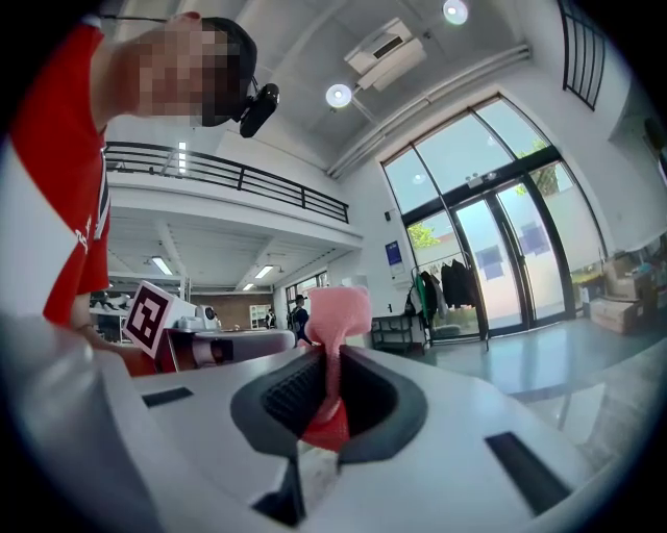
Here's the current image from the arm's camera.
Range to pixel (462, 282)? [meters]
2.03 metres
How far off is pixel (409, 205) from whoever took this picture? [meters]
3.11 metres
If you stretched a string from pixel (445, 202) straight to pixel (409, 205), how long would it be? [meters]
0.78 metres
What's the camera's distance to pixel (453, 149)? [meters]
2.34 metres
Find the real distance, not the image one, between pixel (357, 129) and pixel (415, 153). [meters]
1.93 metres
